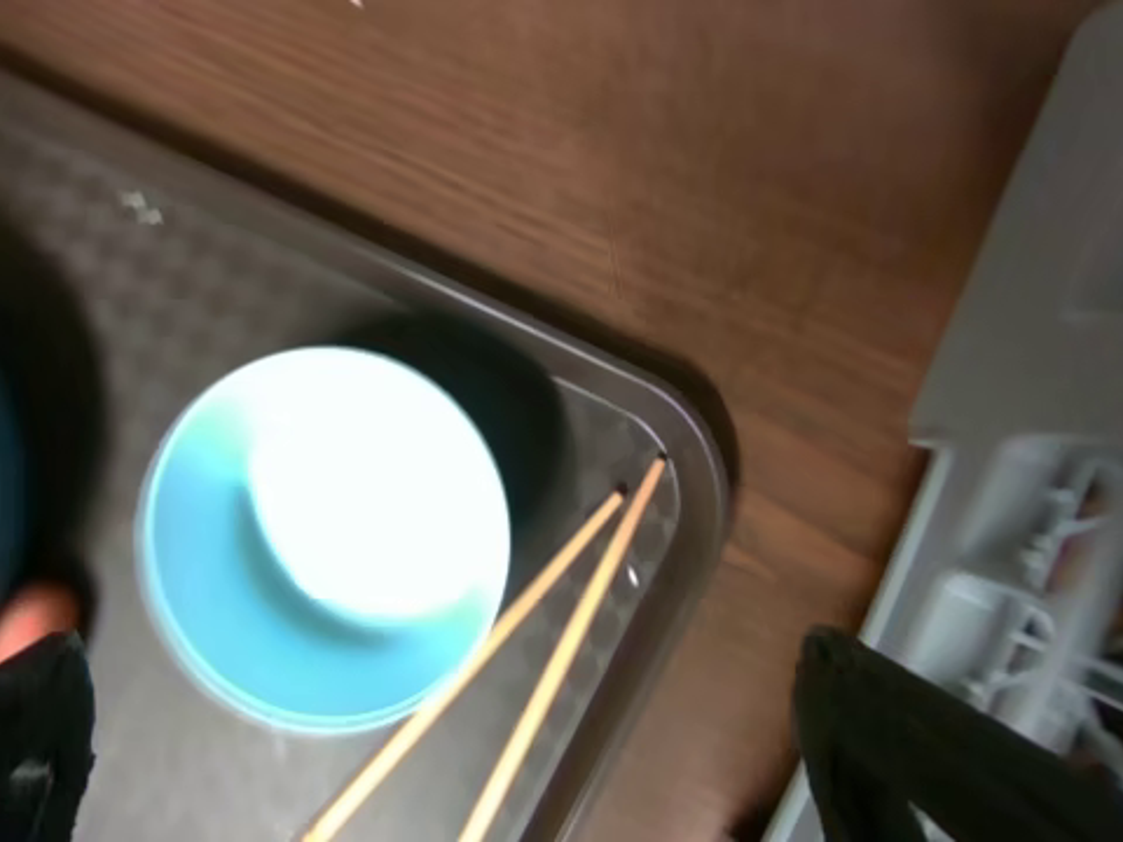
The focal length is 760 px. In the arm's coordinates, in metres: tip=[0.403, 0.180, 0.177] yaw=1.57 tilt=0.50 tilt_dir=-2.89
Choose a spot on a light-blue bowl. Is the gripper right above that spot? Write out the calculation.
Light-blue bowl: at (321, 674)
Going straight down, the gripper lands at: (521, 543)
Error right in the picture ≈ -0.066 m
Error up in the picture ≈ -0.044 m
Picture right, in the arm's axes = (cos(yaw), sin(yaw)) = (cos(1.57), sin(1.57)) = (0.001, 1.000)
Picture up, in the arm's axes = (-sin(yaw), cos(yaw)) = (-1.000, 0.001)
Move = error right · picture right + error up · picture up = -0.066 · (0.001, 1.000) + (-0.044) · (-1.000, 0.001) = (0.044, -0.066) m
New position = tip + move = (0.403, 0.180) + (0.044, -0.066) = (0.447, 0.114) m
Distance to move = √(0.044² + (-0.066)²) = 0.079 m
Lined up (within 0.02 m)? 0.079 ≥ 0.02, so no
